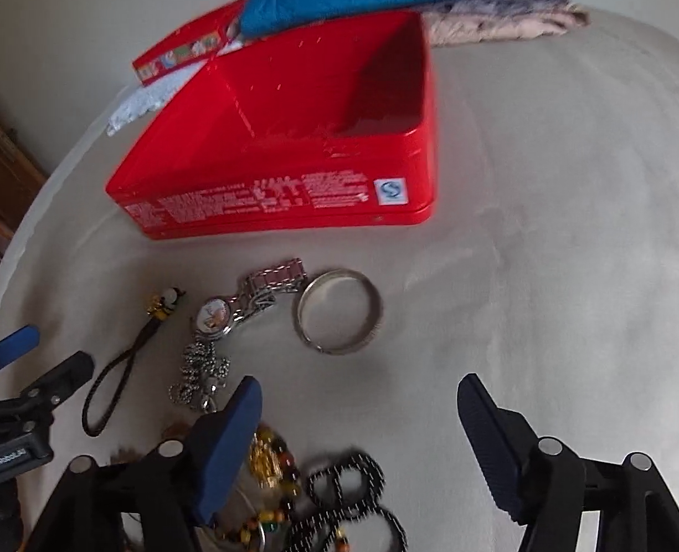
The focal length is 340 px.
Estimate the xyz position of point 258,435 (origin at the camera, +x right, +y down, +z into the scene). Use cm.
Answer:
(-4.2, 8.0, 15.6)

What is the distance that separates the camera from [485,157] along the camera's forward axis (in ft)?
0.71

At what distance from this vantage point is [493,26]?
29.8cm

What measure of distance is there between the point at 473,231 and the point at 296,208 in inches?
4.27

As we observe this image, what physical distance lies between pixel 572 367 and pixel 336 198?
0.16 metres

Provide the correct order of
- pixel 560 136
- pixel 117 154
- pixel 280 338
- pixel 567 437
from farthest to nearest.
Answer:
pixel 117 154
pixel 560 136
pixel 280 338
pixel 567 437

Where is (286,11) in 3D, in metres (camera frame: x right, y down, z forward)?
(-0.080, -0.373, 0.369)

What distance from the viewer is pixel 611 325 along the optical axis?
136 mm

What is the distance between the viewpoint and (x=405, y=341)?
0.549 feet

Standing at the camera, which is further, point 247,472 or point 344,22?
point 344,22

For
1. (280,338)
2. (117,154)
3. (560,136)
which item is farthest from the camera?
(117,154)

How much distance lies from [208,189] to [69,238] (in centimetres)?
31.6

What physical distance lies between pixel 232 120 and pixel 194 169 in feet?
0.66

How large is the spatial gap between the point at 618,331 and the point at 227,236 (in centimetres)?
26.2

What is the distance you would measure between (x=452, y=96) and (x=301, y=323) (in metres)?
0.24

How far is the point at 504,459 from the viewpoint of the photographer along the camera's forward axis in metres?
0.07

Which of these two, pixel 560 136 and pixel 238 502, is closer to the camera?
pixel 238 502

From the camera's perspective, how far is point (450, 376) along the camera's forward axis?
0.15m

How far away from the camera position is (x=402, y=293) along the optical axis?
0.595ft

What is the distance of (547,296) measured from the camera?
15.6 cm

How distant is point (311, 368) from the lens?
0.17m

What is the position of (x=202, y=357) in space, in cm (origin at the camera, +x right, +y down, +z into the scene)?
(-8.3, 4.8, 19.0)

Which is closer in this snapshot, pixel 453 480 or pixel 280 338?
pixel 453 480
